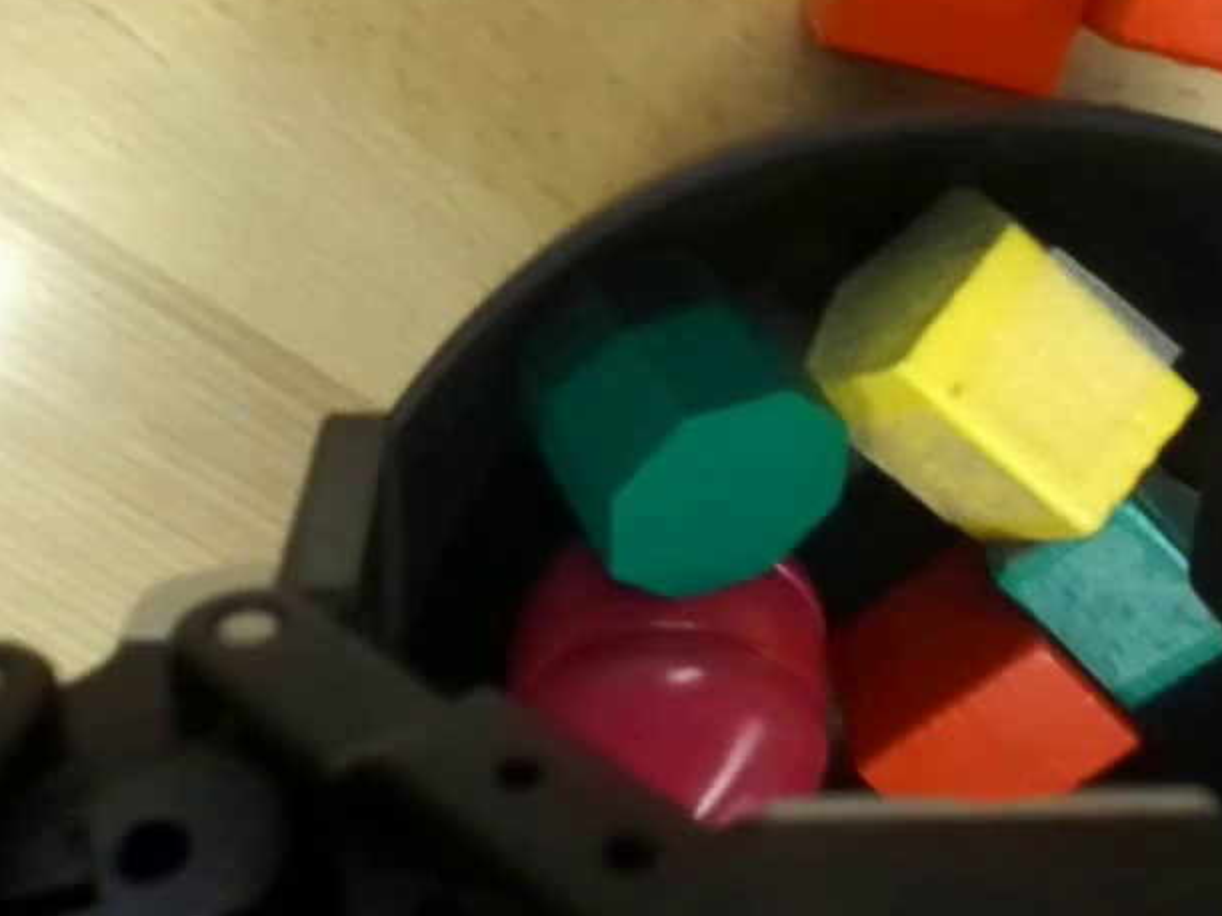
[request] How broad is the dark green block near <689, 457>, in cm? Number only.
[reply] 3.8
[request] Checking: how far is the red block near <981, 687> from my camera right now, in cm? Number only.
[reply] 23.4
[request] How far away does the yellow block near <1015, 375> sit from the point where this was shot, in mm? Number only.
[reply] 204
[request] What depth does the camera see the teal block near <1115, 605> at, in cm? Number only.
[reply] 22.8
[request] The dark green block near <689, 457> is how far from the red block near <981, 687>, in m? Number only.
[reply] 0.070
